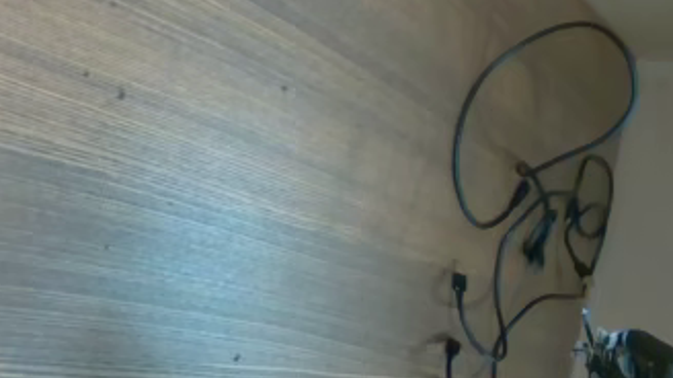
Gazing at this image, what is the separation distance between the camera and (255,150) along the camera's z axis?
517mm

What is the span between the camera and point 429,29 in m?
0.650

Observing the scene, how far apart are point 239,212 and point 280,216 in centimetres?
4.3

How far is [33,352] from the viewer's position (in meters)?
0.414

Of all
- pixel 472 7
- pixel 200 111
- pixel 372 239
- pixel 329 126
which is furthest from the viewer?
pixel 472 7

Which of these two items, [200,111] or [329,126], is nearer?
[200,111]

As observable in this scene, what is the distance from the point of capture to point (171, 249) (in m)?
0.476

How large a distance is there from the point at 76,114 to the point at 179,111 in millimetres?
76

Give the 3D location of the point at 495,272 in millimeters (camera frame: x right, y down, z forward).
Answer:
(185, 95, 807)

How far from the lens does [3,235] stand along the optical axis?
387mm

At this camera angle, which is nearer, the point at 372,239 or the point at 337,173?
the point at 337,173

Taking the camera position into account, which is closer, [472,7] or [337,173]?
[337,173]

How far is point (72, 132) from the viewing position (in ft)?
1.337

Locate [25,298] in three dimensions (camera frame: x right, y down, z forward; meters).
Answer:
(-0.191, 0.067, 0.405)

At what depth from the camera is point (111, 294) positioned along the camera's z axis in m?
0.447

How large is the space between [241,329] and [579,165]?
23.10 inches

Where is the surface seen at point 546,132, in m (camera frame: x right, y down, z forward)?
(0.263, -0.073, 0.852)

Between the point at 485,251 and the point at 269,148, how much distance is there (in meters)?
0.356

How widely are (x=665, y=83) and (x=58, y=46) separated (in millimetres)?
903

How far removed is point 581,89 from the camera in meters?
0.907

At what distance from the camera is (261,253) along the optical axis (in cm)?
53.9

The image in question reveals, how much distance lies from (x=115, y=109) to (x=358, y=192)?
252mm

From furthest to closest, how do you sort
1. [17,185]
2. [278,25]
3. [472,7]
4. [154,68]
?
[472,7]
[278,25]
[154,68]
[17,185]
